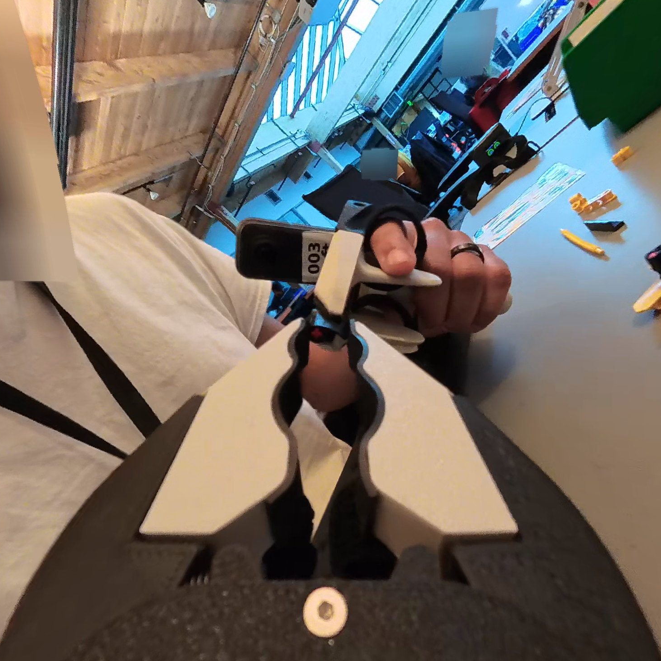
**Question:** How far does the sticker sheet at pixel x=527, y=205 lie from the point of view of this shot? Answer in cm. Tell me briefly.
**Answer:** 47.9 cm from the camera.

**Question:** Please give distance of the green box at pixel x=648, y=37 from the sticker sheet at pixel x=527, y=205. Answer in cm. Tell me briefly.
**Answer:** About 16.9 cm, straight-line.

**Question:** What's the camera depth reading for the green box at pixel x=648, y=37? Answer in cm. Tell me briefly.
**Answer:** Roughly 35.3 cm from the viewpoint.

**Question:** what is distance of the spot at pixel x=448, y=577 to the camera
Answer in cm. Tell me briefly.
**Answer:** Around 5.9 cm.

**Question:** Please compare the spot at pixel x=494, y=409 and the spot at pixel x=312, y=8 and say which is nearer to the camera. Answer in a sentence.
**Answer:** The spot at pixel x=494, y=409 is closer to the camera.

